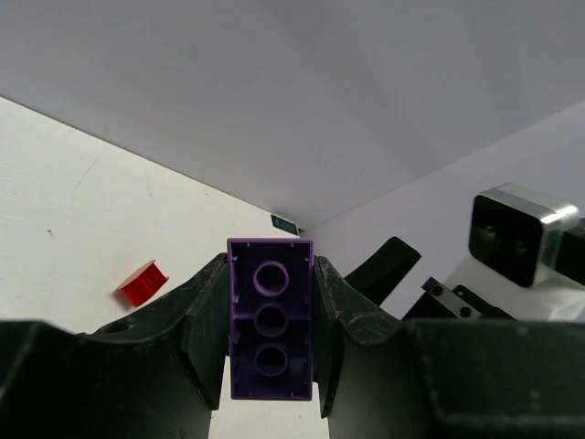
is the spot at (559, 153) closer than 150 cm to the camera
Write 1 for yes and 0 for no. 1
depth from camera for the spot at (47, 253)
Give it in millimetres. 409 mm.
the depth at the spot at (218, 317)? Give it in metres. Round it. 0.11 m.
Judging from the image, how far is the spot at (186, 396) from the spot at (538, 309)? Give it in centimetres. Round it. 18 cm.
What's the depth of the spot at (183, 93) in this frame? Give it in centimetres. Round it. 49 cm.
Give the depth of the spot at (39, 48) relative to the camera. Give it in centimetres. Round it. 40 cm.
